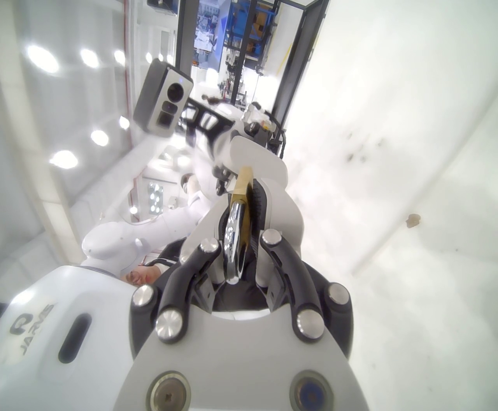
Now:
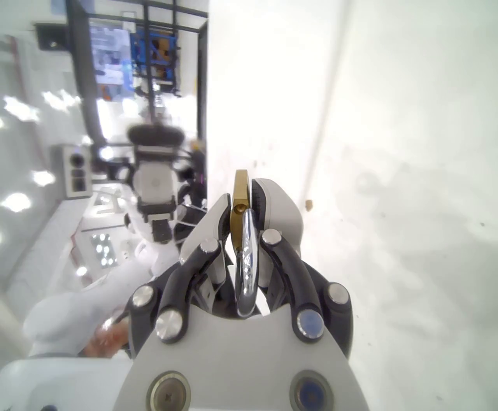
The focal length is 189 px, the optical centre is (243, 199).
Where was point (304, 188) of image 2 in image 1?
[413, 201]
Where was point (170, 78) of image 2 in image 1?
[258, 54]
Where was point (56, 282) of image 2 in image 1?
[112, 211]
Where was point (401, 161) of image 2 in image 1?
out of view
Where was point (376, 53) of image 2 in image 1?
out of view
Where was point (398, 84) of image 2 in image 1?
out of view
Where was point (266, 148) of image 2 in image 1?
[370, 143]
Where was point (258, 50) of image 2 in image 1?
[396, 32]
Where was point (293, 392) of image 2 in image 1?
on the gripper
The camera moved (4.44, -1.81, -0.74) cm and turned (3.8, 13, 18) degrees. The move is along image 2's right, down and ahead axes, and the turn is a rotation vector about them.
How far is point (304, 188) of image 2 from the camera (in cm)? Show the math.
In image 1: (413, 201)
Lens distortion: too large to triangulate
Depth by eye ≈ 20.2 cm
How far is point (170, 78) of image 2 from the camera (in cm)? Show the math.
In image 1: (258, 54)
Lens distortion: too large to triangulate
Depth by eye ≈ 309.7 cm
